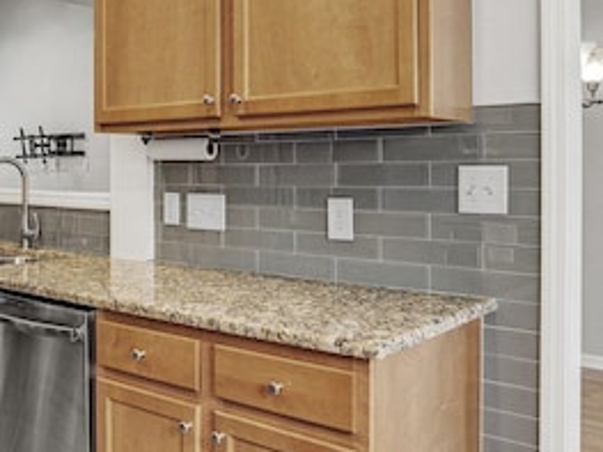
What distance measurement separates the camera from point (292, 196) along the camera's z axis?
2445 millimetres

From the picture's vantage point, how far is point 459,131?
2138 millimetres

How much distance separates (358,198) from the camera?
2309mm

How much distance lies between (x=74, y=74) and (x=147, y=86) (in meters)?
4.49

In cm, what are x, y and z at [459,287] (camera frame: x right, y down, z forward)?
(43, 17, 217)

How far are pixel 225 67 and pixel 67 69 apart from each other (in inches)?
191

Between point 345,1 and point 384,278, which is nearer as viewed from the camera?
point 345,1

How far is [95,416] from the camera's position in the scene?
6.77 feet

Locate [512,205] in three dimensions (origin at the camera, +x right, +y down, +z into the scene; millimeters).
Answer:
(555, -66, 2075)

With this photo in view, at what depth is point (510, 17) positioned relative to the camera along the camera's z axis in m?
2.05

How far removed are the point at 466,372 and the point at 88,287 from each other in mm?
1099

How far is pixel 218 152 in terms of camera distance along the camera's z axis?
8.52 feet

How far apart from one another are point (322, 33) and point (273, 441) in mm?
1052

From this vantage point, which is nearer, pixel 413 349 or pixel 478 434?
pixel 413 349

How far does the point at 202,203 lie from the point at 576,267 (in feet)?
4.08

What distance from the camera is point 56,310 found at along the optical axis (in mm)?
2119

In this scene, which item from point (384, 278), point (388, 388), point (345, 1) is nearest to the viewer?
point (388, 388)

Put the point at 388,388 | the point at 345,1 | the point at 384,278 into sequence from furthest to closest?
the point at 384,278
the point at 345,1
the point at 388,388

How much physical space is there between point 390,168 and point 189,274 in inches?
31.0

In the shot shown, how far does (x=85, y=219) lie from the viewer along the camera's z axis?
10.2 ft

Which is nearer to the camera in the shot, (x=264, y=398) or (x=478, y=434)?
(x=264, y=398)

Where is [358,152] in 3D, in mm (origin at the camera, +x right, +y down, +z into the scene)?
(168, -236, 2300)

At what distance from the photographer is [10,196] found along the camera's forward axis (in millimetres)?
3509
